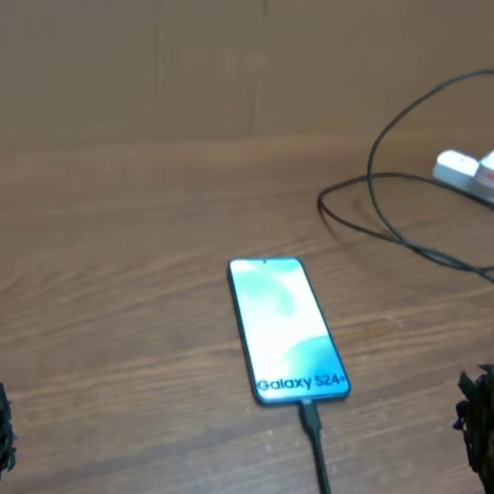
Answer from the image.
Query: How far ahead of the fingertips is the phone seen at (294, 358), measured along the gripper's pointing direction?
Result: 212mm
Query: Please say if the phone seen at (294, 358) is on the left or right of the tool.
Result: right
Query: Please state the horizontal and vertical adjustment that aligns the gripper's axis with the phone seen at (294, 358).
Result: 55mm right and 166mm down
